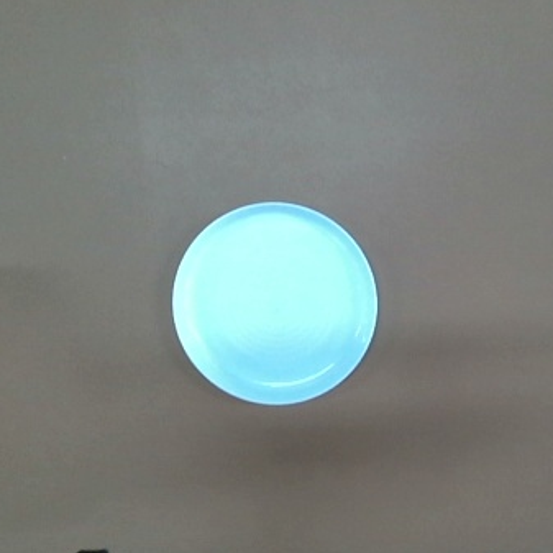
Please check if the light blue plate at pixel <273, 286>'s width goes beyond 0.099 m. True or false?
true
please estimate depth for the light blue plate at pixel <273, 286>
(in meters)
0.59
